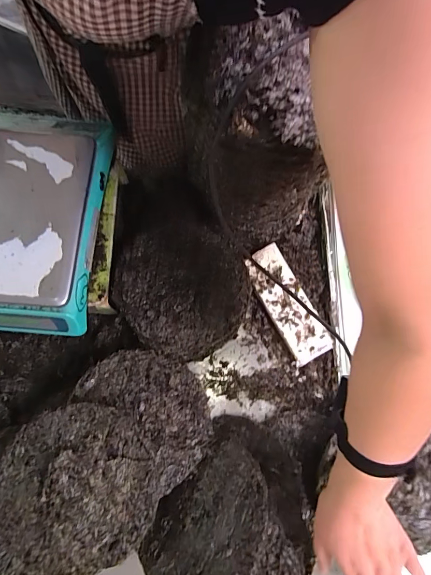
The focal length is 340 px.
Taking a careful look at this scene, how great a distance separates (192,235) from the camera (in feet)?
1.794

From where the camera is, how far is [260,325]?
1.954ft

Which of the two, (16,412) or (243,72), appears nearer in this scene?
(243,72)

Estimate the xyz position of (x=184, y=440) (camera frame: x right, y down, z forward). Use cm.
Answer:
(-4.2, 21.0, 47.2)

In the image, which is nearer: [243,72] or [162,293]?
[243,72]

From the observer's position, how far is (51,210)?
16.85 inches

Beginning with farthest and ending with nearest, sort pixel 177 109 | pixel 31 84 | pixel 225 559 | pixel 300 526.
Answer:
pixel 31 84, pixel 177 109, pixel 300 526, pixel 225 559

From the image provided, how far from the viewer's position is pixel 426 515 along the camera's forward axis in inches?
19.12

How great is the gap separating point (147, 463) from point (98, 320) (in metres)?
0.243

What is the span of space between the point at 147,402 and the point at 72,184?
0.306 meters

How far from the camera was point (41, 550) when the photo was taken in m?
0.413

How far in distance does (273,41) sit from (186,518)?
551 mm

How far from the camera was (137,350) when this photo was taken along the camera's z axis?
51.0cm

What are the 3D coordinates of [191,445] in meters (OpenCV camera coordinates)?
(-0.033, 0.216, 0.471)

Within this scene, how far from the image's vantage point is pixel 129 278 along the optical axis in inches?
19.72

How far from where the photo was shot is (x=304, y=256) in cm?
62.3

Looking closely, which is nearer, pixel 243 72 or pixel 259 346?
pixel 243 72

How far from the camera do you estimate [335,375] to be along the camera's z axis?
0.572 metres

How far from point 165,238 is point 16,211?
0.664 feet

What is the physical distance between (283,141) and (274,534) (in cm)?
49.0

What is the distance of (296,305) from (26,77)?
124.2cm

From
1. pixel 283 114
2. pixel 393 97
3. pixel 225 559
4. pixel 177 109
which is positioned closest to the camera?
pixel 393 97

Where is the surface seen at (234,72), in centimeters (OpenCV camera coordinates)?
(1.7, -19.0, 30.3)
